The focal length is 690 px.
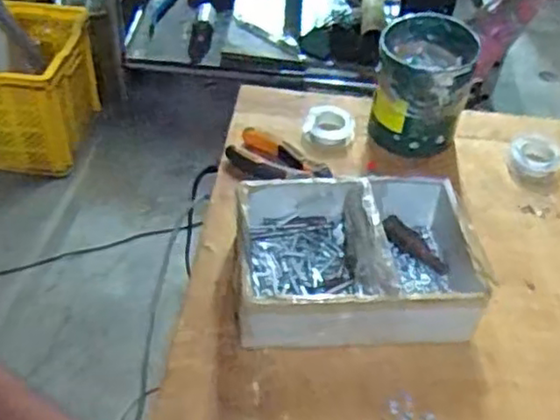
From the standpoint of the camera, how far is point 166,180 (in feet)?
6.161

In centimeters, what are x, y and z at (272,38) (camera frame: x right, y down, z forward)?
(-2.3, -47.9, 192.7)

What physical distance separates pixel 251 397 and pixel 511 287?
292 millimetres

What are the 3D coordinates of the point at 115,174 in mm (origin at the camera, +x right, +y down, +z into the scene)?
(-459, -97, 1903)

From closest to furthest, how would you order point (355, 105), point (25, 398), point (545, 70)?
1. point (25, 398)
2. point (355, 105)
3. point (545, 70)

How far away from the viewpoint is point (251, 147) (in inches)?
32.62

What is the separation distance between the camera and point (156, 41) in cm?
192.8

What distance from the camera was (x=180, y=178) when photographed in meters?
1.883

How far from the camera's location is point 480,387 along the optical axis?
25.45 inches

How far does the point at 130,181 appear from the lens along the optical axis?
74.67 inches

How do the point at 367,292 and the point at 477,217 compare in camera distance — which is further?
the point at 477,217

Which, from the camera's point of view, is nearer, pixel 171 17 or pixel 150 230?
pixel 150 230

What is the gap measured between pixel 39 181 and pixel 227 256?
135.1cm

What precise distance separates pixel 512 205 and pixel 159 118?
4.345 feet

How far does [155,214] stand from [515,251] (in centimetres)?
117.7

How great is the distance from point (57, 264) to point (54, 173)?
33.6 cm

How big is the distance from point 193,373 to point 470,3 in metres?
1.744

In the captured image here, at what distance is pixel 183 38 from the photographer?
1979mm

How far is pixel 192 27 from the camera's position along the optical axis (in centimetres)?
199.3

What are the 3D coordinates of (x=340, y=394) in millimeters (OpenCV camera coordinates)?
(53, 164, 631)

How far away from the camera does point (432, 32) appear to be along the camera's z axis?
0.854 meters

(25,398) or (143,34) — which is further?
(143,34)

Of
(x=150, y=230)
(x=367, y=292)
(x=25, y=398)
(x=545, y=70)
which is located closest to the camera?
(x=25, y=398)
